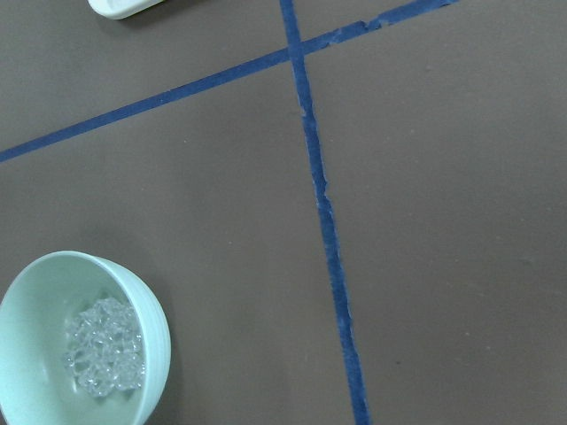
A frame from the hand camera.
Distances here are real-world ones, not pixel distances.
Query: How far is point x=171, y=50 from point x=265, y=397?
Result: approximately 26.9 cm
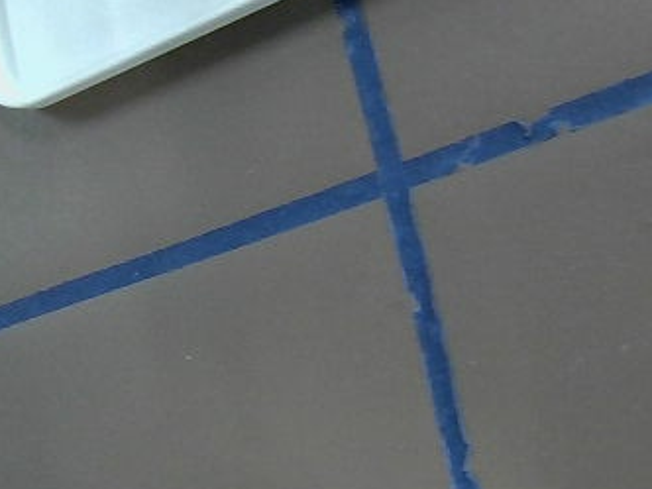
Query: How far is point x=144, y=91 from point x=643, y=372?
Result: approximately 22.2 cm
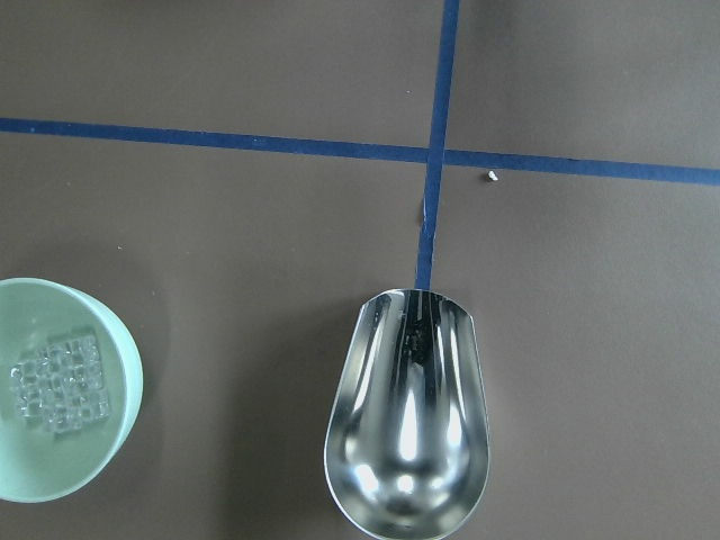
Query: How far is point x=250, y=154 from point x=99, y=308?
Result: approximately 14.3 cm
